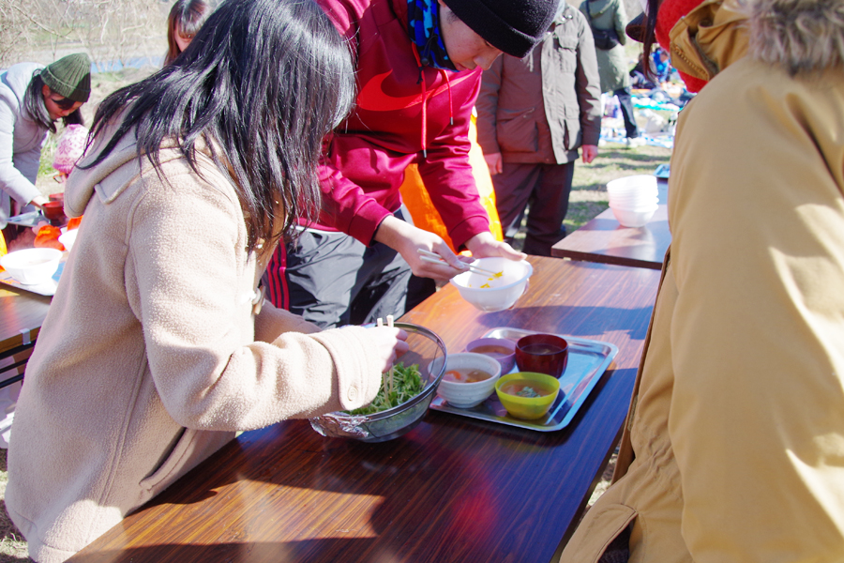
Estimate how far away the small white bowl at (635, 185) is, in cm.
269.7
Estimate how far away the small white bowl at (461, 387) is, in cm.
131.9
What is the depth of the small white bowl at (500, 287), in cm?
166.1
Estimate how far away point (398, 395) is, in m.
1.301
